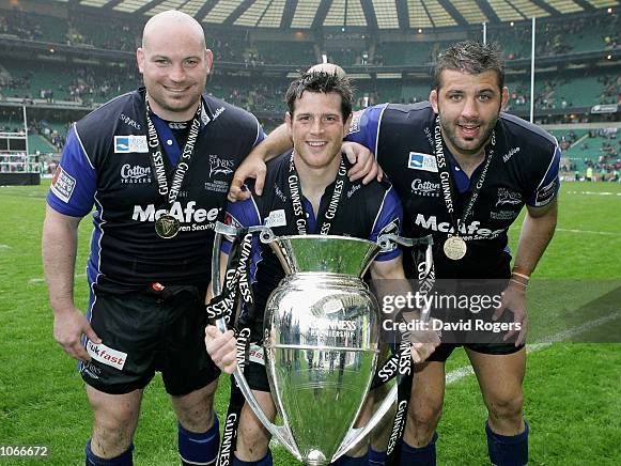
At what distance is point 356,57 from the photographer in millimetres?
48684

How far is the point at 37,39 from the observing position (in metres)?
39.5

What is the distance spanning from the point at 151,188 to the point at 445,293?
1.37 m

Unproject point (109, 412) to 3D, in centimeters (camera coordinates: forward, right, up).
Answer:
(250, -81, -72)

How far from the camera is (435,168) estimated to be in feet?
8.39

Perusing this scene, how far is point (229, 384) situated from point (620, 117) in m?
41.0

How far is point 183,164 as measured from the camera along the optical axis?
2444 mm

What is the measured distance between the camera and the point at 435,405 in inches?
109

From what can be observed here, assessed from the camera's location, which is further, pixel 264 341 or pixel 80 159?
pixel 80 159

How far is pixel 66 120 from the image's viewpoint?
39.5 m

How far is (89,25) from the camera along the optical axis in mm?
42201

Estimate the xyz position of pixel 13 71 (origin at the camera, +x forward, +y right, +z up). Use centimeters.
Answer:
(3886, -1854, 1010)

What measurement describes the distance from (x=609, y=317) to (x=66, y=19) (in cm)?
4292

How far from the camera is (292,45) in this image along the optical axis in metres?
48.5

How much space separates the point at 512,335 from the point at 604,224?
11.4m

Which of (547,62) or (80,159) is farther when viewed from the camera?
(547,62)

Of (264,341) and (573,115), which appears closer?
(264,341)

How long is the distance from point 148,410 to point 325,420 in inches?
94.9

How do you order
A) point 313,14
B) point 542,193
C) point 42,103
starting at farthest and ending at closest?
point 313,14
point 42,103
point 542,193

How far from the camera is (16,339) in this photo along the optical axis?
17.7 ft

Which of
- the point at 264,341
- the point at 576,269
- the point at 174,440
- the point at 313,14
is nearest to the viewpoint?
the point at 264,341

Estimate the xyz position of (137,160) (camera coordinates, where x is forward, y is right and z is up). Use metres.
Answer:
(2.45, -0.68, 0.28)

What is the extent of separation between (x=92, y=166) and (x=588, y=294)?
6.02 m
